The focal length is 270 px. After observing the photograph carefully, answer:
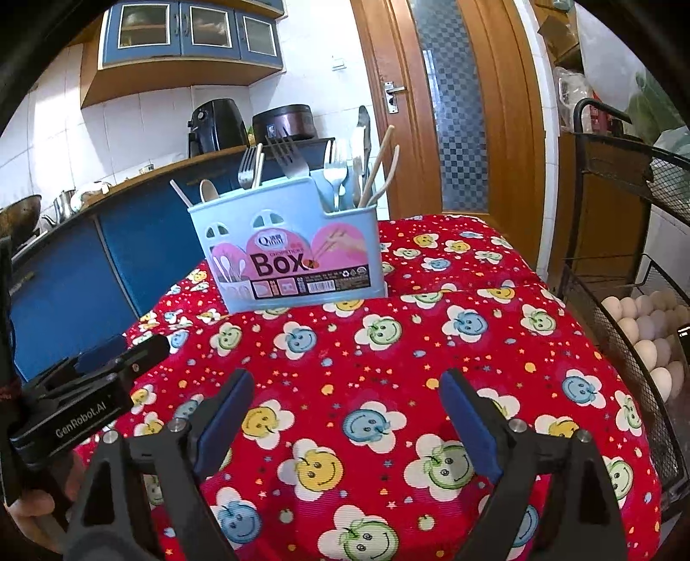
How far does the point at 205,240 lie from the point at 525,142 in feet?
4.587

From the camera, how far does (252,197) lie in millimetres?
213

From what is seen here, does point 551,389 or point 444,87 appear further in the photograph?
point 444,87

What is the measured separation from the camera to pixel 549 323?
189 mm

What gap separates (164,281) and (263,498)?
27.04 inches

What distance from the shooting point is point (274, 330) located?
9.54 inches

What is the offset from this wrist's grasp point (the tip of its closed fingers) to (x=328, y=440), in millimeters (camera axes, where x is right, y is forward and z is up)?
(-12, 18, -50)

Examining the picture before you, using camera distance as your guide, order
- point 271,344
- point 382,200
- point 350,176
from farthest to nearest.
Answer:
point 382,200
point 350,176
point 271,344

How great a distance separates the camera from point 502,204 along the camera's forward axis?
112.8 centimetres

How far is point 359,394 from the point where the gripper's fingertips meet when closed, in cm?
5.5

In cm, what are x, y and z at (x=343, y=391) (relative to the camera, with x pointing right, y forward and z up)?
(-0.2, 18.0, -6.5)

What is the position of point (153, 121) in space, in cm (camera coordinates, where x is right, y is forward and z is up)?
(-90.3, 77.5, 83.9)

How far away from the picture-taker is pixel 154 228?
550mm

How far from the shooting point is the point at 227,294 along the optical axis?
0.280m

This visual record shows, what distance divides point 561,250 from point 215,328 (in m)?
1.295

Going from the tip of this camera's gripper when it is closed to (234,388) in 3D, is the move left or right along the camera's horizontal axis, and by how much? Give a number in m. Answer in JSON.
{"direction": "left", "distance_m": 0.044}

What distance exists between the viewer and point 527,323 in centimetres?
19.5

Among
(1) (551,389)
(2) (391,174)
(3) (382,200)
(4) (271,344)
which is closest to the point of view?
(1) (551,389)

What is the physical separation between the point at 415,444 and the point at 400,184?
136.9cm

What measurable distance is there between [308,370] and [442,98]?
1.367 m

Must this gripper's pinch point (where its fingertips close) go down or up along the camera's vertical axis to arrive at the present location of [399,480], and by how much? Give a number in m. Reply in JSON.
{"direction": "down", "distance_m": 0.060}

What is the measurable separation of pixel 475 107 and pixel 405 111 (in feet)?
1.165

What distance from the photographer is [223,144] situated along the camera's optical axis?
859 millimetres

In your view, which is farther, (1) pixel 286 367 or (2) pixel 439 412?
(1) pixel 286 367

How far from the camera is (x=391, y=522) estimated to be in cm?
9.6

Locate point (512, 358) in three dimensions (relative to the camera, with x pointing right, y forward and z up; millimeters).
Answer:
(122, 164, -43)

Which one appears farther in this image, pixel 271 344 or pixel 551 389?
pixel 271 344
